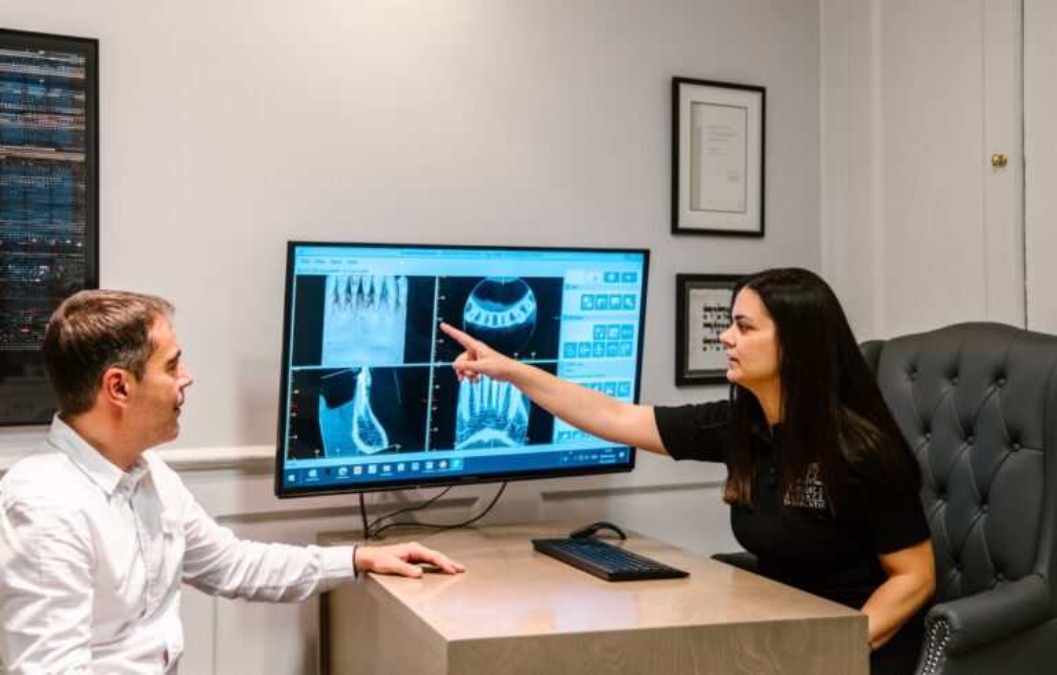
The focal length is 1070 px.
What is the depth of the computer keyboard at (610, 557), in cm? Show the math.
Opposite edges: (531, 541), (688, 576)
Physical span ≈ 32.4 cm
Span in pixels = √((688 − 531)² + (576 − 541)²) = 161 px
Depth = focal length × physical span ÷ span in pixels = 1070 × 32.4 ÷ 161 = 215.3 cm
